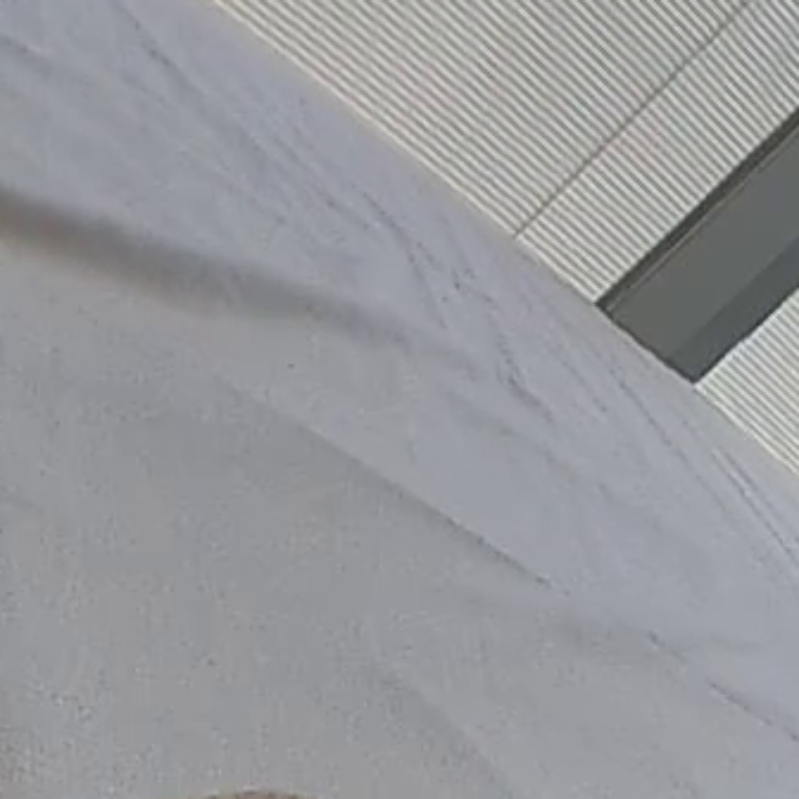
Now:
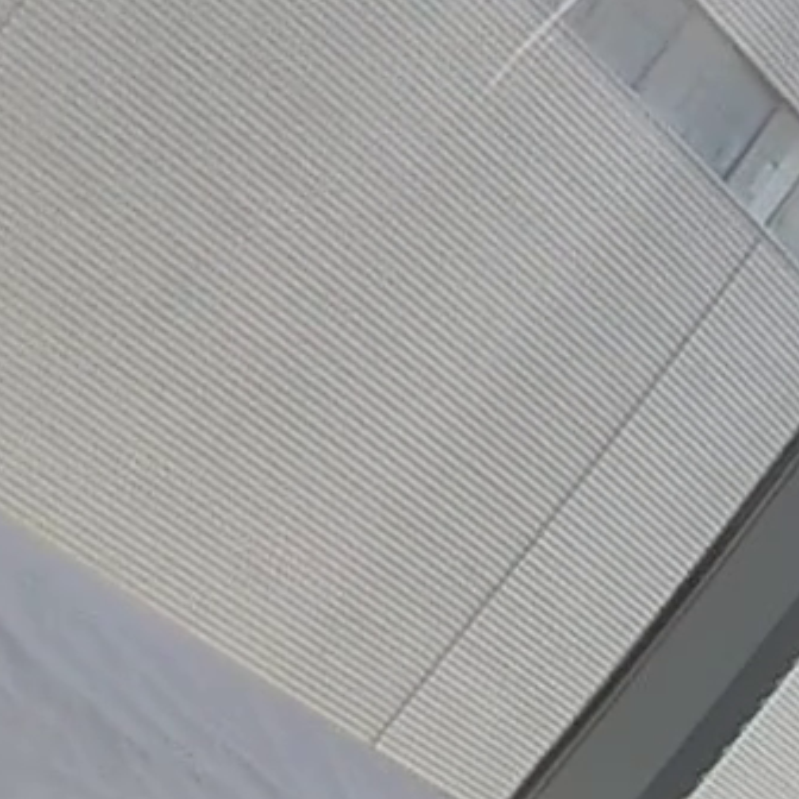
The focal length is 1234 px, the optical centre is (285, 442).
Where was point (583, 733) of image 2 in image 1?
[685, 238]
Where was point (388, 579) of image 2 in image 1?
[517, 66]
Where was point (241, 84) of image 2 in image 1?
out of view
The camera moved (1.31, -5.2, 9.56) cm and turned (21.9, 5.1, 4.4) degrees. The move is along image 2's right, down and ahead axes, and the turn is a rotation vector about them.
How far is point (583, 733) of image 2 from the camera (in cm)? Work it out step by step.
In image 1: (685, 238)
Lens distortion: too large to triangulate
Depth ≈ 146.7 cm
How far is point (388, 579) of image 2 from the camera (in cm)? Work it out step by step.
In image 1: (517, 66)
Lens distortion: too large to triangulate
Depth ≈ 135.0 cm
